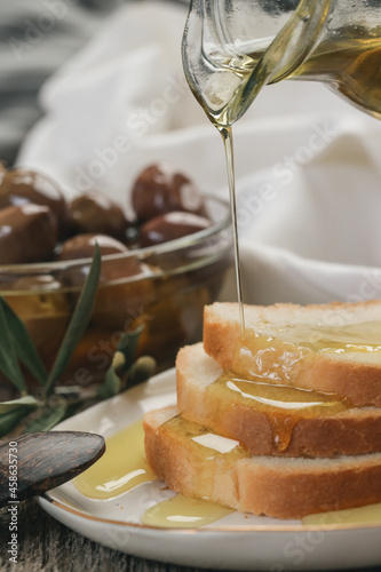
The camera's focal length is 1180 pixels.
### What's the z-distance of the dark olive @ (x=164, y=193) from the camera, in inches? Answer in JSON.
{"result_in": 15.9}

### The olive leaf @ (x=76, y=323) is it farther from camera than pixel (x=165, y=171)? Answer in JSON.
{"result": false}

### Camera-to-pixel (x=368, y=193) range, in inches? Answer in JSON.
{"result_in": 17.0}

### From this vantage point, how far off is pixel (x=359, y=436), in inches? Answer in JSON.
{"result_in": 10.9}

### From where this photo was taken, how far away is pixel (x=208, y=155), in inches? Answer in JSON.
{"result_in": 19.5}

